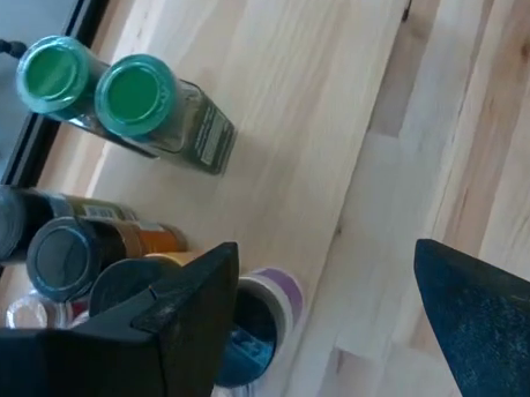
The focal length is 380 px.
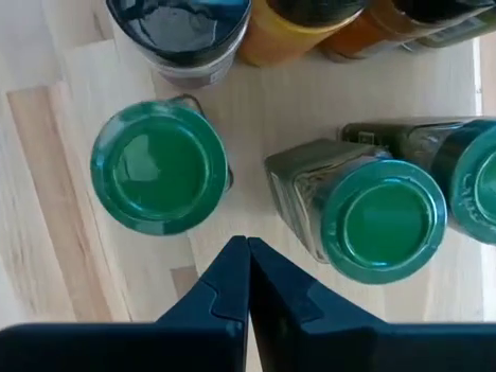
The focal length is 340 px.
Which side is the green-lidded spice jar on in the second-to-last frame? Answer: left
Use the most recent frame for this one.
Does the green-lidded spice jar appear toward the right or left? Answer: right
